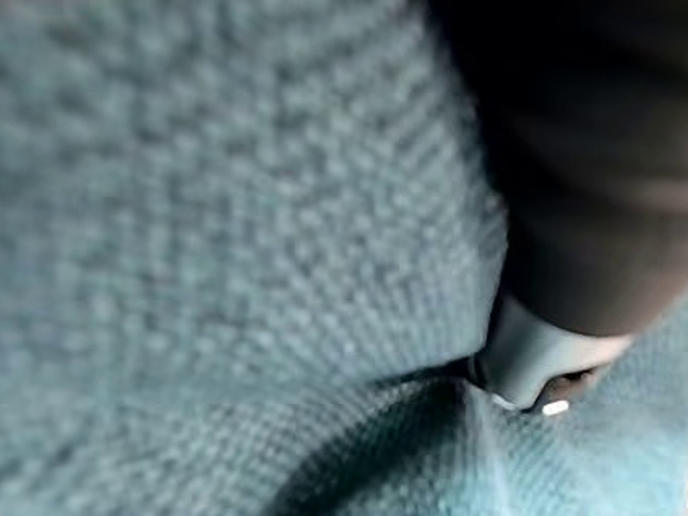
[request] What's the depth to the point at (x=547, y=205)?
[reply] The camera is separated from the point at (x=547, y=205) by 60 millimeters.
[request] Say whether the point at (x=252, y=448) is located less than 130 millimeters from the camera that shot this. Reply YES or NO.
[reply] YES
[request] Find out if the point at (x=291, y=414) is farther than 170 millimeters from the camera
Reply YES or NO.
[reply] NO
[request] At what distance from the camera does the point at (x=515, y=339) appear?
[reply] Looking through the camera, the point at (x=515, y=339) is about 72 millimeters away.
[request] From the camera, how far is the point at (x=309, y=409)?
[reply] The camera's distance to the point at (x=309, y=409) comes out to 69 millimeters.
